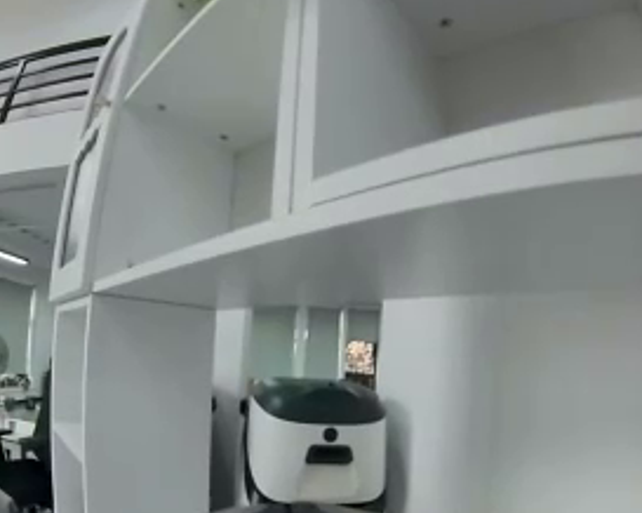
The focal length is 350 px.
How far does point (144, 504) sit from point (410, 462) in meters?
1.014

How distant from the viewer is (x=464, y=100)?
1.399ft

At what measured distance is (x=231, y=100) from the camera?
55.5 cm

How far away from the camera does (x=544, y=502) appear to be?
46.1 cm

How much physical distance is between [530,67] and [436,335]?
87.0 centimetres

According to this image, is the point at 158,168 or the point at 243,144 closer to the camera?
the point at 158,168

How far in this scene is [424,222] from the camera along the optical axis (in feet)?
0.583

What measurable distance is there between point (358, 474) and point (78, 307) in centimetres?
103.9

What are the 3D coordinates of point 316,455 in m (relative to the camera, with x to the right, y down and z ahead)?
(-0.009, 0.672, 1.079)

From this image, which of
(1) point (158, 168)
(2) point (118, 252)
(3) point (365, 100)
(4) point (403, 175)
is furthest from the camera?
(1) point (158, 168)

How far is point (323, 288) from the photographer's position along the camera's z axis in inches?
15.04

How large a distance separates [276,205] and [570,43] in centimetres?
40.6

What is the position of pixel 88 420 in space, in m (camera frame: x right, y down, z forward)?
(-0.334, 0.224, 0.407)

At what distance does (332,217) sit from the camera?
7.51 inches

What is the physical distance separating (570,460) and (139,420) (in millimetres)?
681

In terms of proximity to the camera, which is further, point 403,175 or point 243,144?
point 243,144

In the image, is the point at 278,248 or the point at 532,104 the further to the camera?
the point at 532,104

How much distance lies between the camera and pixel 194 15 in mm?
668

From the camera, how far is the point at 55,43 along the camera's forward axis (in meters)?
2.564

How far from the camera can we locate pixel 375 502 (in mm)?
1070

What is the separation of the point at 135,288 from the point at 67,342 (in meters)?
0.372

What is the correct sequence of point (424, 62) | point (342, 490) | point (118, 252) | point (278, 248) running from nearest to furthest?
point (278, 248) < point (424, 62) < point (118, 252) < point (342, 490)

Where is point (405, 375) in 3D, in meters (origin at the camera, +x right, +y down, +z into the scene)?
(0.343, 0.465, 1.339)
